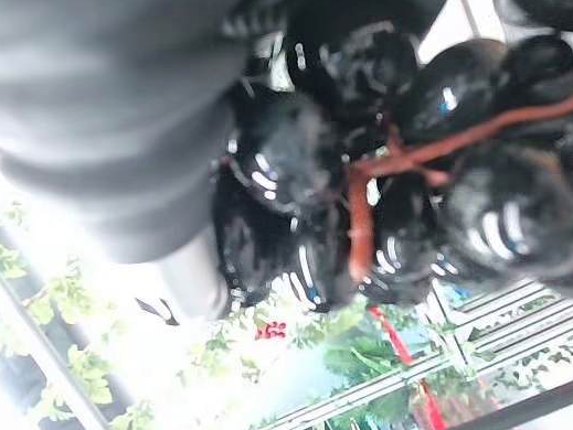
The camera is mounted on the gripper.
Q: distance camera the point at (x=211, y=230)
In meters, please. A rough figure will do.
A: Around 0.08m
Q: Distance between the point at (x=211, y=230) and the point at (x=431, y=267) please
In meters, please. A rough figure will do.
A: Around 0.05m
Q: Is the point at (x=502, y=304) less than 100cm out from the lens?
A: Yes
